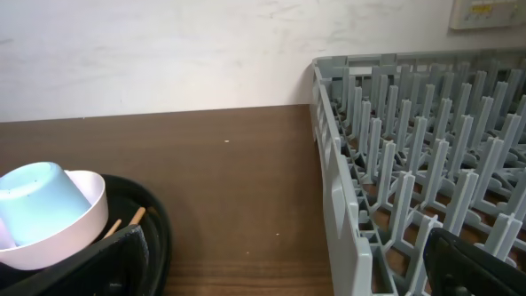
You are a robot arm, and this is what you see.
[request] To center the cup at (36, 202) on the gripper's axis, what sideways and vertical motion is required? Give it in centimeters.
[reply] In the gripper frame, pointing the fingers straight at the cup at (36, 202) calls for a shift of 24.1 cm to the left and 10.5 cm down.
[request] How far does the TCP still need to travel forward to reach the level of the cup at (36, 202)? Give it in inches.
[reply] About 6.1 in along the axis.
